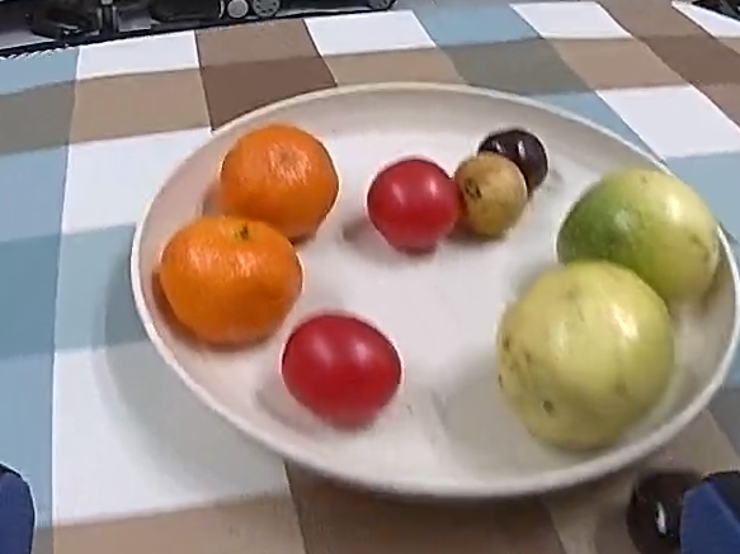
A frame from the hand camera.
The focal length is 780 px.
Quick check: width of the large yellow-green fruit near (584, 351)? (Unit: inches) around 2.1 in
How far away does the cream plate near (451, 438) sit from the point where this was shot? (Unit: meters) around 0.244 m
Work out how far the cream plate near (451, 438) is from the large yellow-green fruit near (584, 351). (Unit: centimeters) around 5.7 cm
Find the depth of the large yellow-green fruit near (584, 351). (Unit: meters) around 0.210 m
